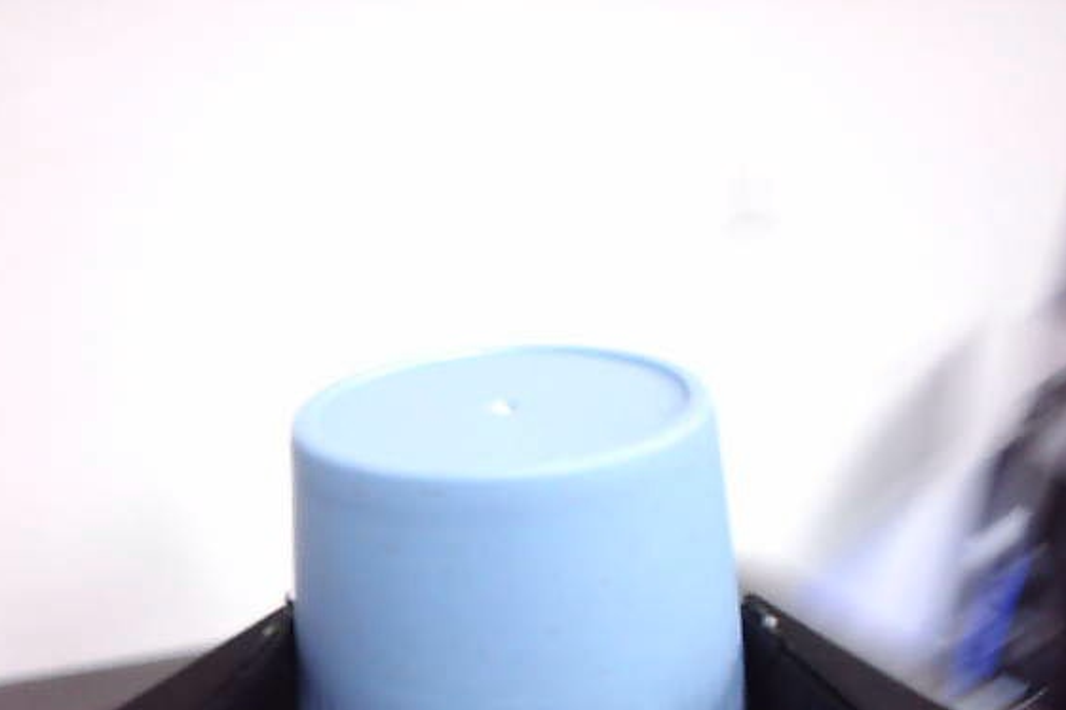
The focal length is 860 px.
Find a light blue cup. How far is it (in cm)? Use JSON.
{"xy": [521, 655], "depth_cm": 9.7}
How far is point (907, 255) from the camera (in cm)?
110.2
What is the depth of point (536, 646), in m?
0.097
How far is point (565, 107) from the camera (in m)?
0.751
